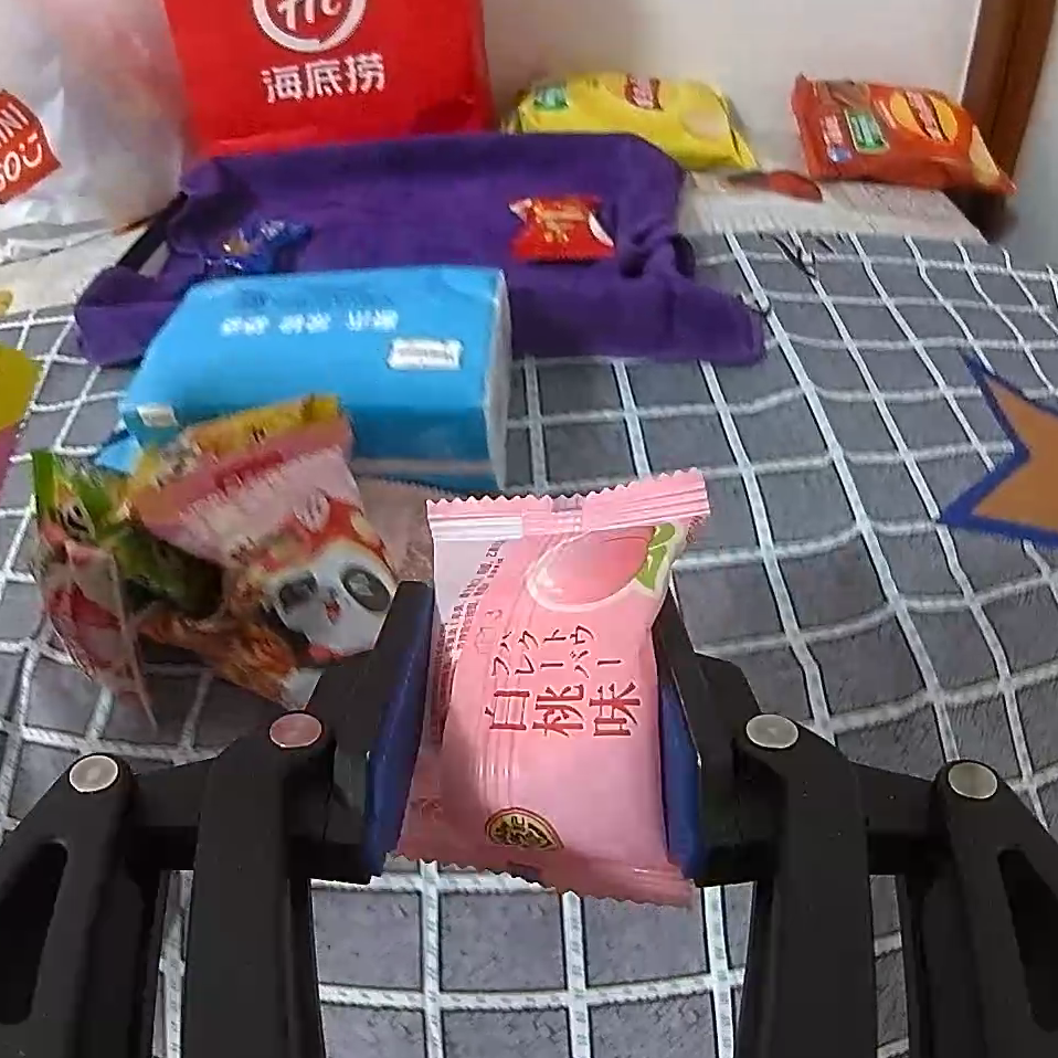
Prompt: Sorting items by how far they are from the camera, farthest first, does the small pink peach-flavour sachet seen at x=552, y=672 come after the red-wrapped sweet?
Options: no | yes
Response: yes

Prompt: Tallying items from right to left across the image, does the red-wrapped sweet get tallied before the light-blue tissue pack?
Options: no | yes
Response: yes

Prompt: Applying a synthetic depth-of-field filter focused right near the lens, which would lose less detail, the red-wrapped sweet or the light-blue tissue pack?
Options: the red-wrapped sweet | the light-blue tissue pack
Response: the light-blue tissue pack

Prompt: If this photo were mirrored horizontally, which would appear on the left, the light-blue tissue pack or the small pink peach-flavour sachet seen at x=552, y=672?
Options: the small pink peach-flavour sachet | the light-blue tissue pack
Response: the small pink peach-flavour sachet

